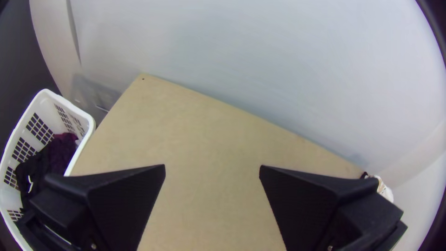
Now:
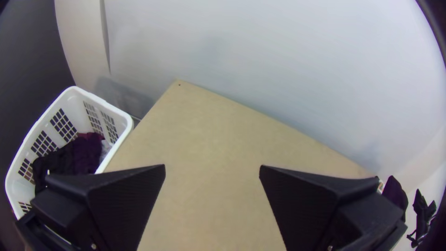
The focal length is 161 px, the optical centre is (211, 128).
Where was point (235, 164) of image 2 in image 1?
[199, 167]
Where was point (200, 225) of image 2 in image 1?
[159, 233]
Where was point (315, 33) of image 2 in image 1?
[295, 13]
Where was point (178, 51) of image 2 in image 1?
[139, 42]
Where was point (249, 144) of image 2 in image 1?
[217, 143]
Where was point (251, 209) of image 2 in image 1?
[216, 217]
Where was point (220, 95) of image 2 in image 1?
[187, 88]
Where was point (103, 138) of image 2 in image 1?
[76, 138]
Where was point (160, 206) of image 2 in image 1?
hidden
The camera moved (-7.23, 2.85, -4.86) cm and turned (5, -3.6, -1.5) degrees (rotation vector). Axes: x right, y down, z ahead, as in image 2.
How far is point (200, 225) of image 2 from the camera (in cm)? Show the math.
Match in image 1: (159, 233)
Lens distortion: too large to triangulate
Estimated depth: about 30.7 cm
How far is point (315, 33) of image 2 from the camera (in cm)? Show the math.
Match in image 1: (295, 13)
Lens distortion: too large to triangulate
Estimated depth: about 30.3 cm
